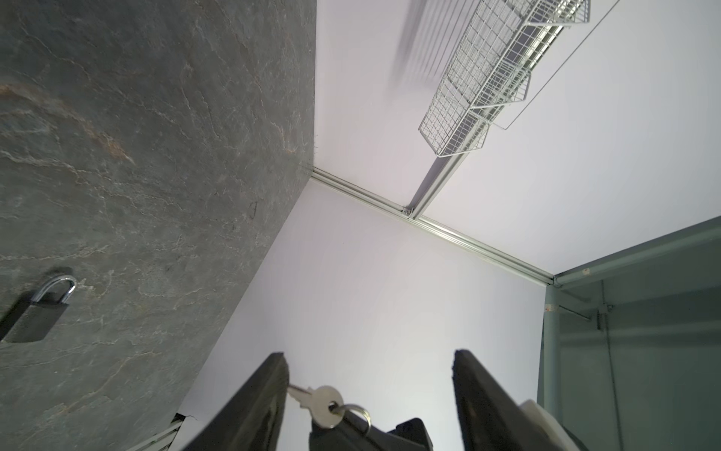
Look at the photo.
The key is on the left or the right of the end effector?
Left

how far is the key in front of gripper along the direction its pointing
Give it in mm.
~10mm

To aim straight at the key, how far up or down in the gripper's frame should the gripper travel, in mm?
35mm down

